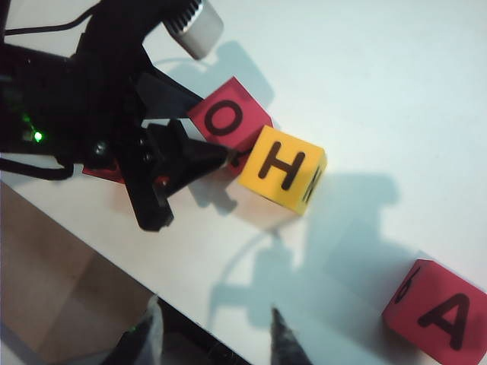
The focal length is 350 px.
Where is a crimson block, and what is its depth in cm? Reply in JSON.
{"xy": [229, 118], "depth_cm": 26.9}
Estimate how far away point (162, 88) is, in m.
0.262
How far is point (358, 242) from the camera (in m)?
0.281
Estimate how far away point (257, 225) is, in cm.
30.5
